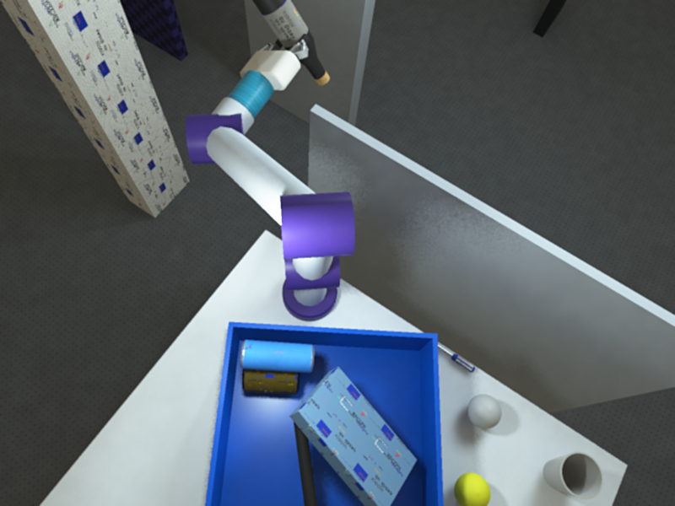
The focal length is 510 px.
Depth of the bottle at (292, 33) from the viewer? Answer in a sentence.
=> The distance between the lens and the bottle at (292, 33) is 0.977m.
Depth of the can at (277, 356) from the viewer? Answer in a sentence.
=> The distance between the lens and the can at (277, 356) is 0.929m.
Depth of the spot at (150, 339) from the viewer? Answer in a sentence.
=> The distance between the lens and the spot at (150, 339) is 1.885m.
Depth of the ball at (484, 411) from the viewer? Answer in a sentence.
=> The distance between the lens and the ball at (484, 411) is 0.978m.
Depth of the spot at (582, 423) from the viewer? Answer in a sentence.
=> The distance between the lens and the spot at (582, 423) is 1.874m.
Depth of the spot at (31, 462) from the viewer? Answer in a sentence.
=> The distance between the lens and the spot at (31, 462) is 1.700m.
